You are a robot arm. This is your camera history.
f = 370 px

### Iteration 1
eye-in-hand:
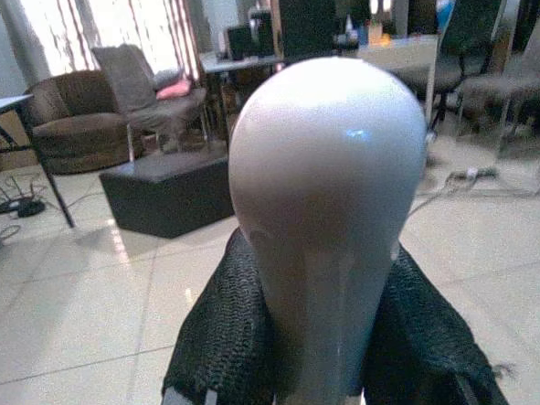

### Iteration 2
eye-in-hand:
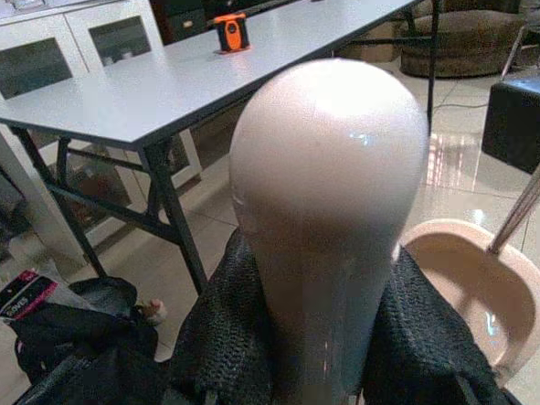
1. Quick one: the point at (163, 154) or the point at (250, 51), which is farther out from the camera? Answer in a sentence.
It would be the point at (250, 51).
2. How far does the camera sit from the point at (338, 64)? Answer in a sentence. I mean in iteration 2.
The camera is 6.1 cm from the point at (338, 64).
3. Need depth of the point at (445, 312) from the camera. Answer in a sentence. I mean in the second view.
It's 6.1 cm away.
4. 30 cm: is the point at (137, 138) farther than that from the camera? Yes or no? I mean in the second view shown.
yes
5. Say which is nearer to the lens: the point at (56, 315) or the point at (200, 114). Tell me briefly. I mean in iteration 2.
The point at (200, 114).
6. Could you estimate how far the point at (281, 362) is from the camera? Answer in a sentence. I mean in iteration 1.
I'd estimate 6.8 cm.
